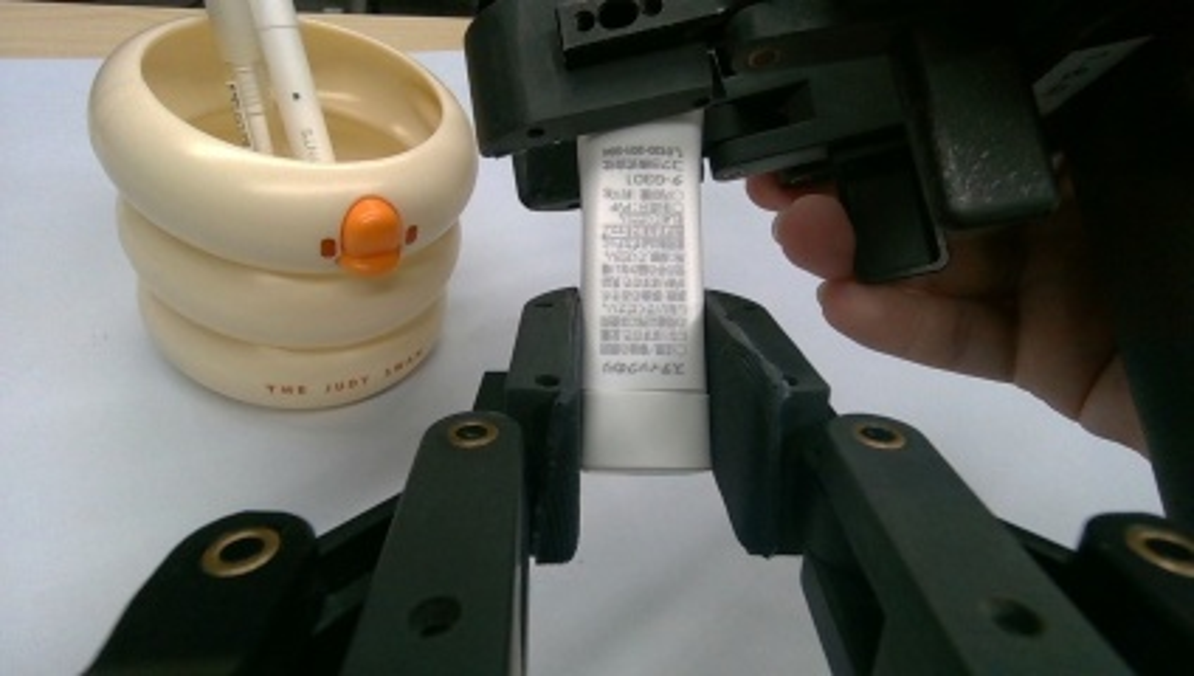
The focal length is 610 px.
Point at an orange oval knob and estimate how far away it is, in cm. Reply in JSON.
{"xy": [367, 232], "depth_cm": 15.6}
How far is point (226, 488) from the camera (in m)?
0.188
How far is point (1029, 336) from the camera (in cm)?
13.7
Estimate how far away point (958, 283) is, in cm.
14.0
